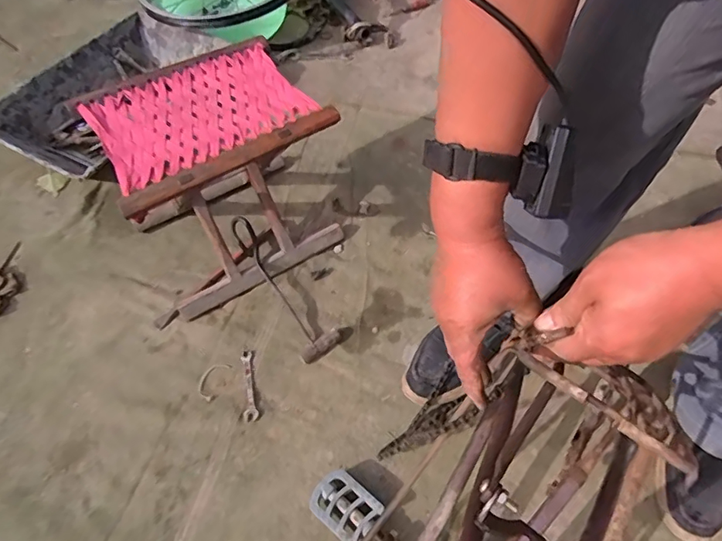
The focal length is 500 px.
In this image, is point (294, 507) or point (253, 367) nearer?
point (294, 507)

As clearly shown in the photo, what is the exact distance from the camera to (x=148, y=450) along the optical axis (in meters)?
0.73

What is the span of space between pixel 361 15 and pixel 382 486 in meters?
1.12

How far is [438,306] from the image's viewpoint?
1.386 feet

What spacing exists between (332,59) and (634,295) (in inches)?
42.93

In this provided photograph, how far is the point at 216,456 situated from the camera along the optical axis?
733 mm

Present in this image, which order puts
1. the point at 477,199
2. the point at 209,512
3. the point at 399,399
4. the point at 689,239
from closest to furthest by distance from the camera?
the point at 689,239 → the point at 477,199 → the point at 209,512 → the point at 399,399

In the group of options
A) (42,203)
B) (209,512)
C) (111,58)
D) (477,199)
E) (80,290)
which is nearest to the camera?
(477,199)

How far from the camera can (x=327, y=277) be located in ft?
2.94

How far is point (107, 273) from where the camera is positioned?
928 mm

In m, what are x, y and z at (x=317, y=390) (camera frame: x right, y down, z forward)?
(-0.068, 0.189, 0.783)

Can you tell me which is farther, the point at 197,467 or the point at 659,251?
the point at 197,467

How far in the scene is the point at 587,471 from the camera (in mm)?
578

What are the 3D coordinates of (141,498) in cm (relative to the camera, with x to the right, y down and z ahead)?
(-30.8, 32.0, 70.0)

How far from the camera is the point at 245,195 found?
3.383 ft

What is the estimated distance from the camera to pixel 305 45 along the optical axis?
1267mm

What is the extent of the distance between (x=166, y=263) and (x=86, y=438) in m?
0.35

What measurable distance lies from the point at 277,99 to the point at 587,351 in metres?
0.57

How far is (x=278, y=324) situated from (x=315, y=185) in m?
0.34

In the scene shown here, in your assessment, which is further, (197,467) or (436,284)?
(197,467)

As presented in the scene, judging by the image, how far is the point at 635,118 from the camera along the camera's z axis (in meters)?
0.44

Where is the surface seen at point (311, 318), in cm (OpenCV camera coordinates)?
(-8.5, 8.3, 85.5)

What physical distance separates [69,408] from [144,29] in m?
0.88
